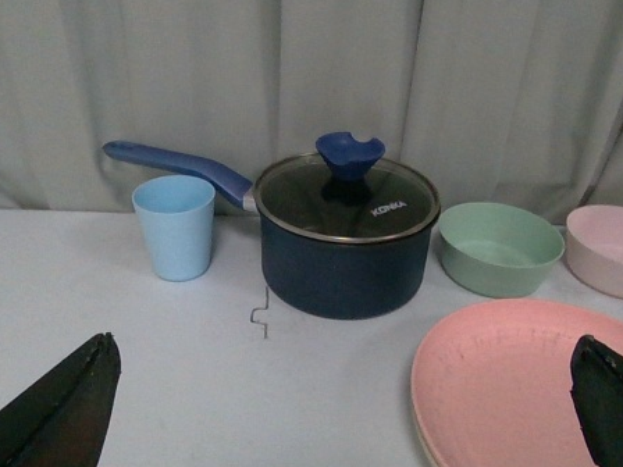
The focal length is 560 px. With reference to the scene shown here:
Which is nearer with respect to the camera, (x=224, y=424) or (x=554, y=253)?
(x=224, y=424)

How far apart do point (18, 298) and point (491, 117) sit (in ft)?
1.613

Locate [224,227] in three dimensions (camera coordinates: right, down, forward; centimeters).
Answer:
(-9.9, -0.7, 62.6)

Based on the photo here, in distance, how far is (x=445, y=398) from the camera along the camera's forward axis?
41.5cm

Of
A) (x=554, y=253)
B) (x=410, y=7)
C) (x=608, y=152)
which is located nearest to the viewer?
(x=410, y=7)

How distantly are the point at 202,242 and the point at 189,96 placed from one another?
14.5 cm

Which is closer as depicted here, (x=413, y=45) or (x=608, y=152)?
(x=413, y=45)

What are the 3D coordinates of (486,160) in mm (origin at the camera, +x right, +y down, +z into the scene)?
(184, -77, 595)

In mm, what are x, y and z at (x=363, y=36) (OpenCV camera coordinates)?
(48, -183, 516)

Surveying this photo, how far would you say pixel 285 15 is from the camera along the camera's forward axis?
19.55 inches

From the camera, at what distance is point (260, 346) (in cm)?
47.1

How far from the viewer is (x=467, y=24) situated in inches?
19.66

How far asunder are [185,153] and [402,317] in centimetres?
26.9

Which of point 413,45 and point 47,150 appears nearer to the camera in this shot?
point 413,45

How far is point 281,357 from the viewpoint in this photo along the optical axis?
460 millimetres

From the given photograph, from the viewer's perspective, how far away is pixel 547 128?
0.587 meters

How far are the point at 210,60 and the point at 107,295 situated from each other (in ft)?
0.801

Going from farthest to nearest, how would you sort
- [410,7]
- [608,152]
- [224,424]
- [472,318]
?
1. [608,152]
2. [410,7]
3. [472,318]
4. [224,424]

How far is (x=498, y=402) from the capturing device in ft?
1.377

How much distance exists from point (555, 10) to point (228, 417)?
456 mm

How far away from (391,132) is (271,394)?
0.294 m

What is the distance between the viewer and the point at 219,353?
462 mm

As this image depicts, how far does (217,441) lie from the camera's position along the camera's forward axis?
15.27 inches
